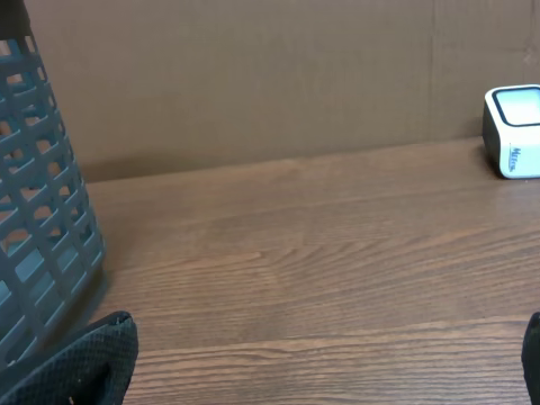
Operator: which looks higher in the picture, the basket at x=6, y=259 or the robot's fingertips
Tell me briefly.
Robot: The basket at x=6, y=259 is higher in the picture.
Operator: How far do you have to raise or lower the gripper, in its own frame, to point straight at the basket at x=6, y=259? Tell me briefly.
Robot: The gripper should go 72 millimetres down.
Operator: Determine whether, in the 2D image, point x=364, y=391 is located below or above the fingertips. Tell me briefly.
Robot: In the 2D image, point x=364, y=391 is below the fingertips.
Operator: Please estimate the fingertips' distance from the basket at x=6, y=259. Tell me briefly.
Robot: It measures 267 millimetres.
